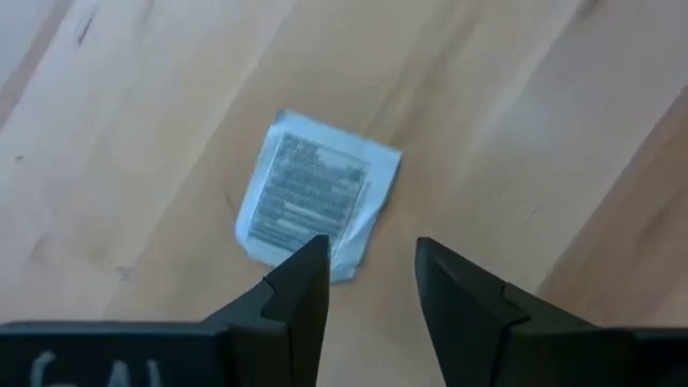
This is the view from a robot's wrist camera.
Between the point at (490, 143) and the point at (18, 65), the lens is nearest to the point at (490, 143).
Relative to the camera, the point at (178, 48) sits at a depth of 5.6 inches.
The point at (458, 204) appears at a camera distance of 4.9 inches.
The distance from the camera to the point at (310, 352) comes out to 2.9 inches.
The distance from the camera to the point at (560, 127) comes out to 4.7 inches.
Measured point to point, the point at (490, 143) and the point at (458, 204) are 1.0 inches apart.
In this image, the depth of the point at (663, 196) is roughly 4.5 inches.
